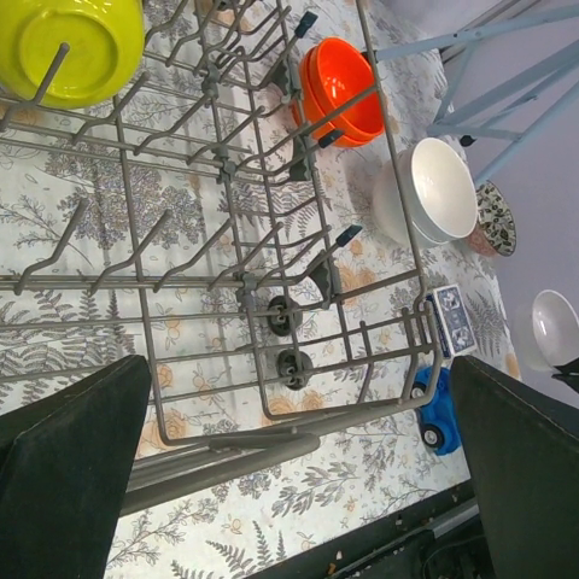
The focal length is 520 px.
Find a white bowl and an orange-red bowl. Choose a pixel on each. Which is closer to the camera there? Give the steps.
White bowl: at (545, 326), depth ≈ 69.8 cm
Orange-red bowl: at (339, 72), depth ≈ 56.9 cm
Depths: 56.9 < 69.8
Closer to the camera: orange-red bowl
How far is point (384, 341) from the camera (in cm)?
57.6
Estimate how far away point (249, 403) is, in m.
0.429
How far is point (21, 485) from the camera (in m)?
0.082
